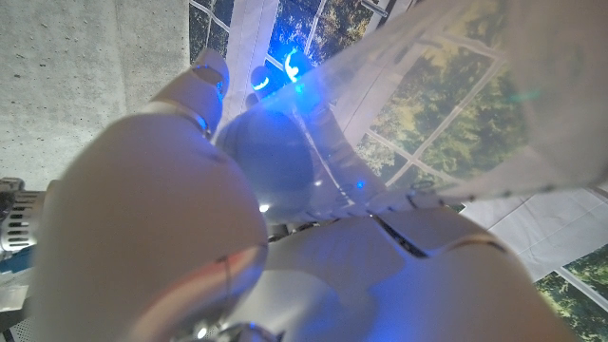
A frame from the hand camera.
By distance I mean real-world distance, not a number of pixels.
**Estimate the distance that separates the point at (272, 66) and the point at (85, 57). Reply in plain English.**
The distance of the point at (272, 66) from the point at (85, 57) is about 0.541 metres.

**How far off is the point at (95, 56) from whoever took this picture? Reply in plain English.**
The point at (95, 56) appears at a camera distance of 0.623 metres.

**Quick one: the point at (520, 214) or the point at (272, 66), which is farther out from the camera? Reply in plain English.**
Comparing the point at (520, 214) and the point at (272, 66), the more distant object is the point at (272, 66).

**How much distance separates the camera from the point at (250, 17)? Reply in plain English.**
Along the camera's viewing axis, the point at (250, 17) is 0.559 metres out.

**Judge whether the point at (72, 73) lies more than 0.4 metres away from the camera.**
yep

